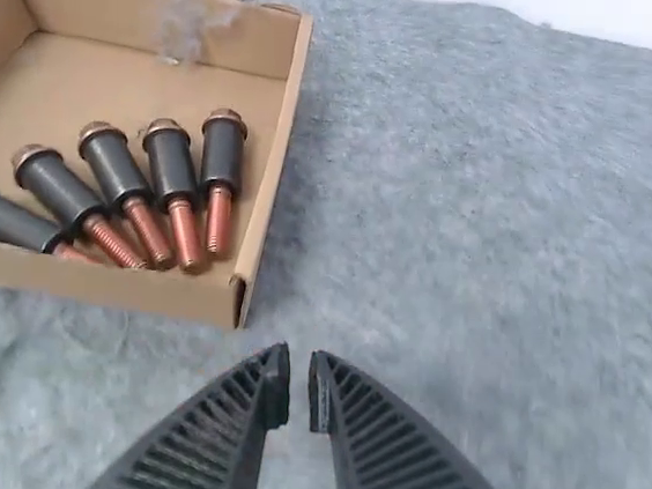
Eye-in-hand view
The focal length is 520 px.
**Any idea how far the box at (268, 175) is from the spot at pixel (524, 412)?**
They're about 12.8 cm apart.

**Tell me how far into the scene the box at (268, 175) sits, measured from the camera.**
It's about 19.0 cm away.

**Find out if the spot at pixel (160, 207) is farther than 40 cm from the camera**
no

**What's the depth to the spot at pixel (524, 412)?**
Somewhere near 19.1 cm.

**Estimate the camera's range to the spot at pixel (57, 20).**
Somewhere near 27.9 cm.

**How far away from the viewer does the spot at pixel (634, 480) sit?**
It's about 18.2 cm away.

